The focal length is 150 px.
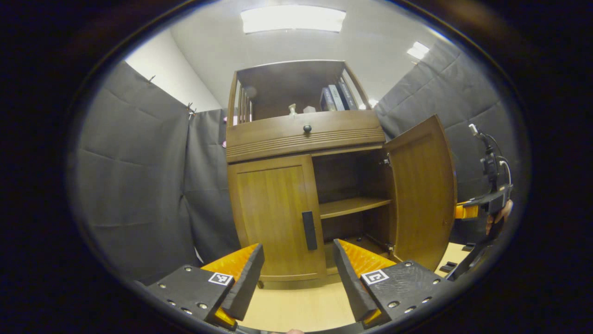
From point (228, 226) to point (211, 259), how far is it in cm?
42.1

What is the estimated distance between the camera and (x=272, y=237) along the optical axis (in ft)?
1.45

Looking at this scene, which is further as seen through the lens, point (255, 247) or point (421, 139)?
point (421, 139)

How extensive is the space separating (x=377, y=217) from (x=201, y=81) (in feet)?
10.66

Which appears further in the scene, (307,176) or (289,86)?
(289,86)

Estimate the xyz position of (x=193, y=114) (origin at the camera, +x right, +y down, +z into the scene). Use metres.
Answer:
(-1.033, -0.617, 1.141)

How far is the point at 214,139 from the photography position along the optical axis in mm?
1124

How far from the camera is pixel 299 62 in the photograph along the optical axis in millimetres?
638

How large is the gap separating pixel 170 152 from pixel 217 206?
64.7 centimetres

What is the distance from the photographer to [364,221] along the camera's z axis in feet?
2.60

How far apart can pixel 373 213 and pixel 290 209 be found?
48.7 cm

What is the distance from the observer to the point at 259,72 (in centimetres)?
68.5

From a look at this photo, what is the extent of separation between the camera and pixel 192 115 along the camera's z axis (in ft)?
3.73

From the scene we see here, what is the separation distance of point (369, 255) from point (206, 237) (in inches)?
50.94

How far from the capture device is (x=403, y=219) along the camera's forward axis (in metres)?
0.40

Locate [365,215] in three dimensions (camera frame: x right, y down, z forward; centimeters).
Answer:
(41.4, 31.5, 78.4)

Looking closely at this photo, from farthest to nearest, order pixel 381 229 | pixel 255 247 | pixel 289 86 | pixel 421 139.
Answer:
pixel 289 86, pixel 381 229, pixel 421 139, pixel 255 247

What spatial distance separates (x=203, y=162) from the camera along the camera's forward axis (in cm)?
106.8

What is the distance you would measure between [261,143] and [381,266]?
0.49 m

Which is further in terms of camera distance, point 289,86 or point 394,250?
point 289,86

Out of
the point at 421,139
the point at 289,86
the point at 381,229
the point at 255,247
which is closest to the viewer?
the point at 255,247

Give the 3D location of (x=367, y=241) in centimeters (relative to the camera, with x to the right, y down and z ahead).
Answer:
(41.2, 47.7, 69.2)

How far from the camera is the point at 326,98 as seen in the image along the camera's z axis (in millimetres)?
701
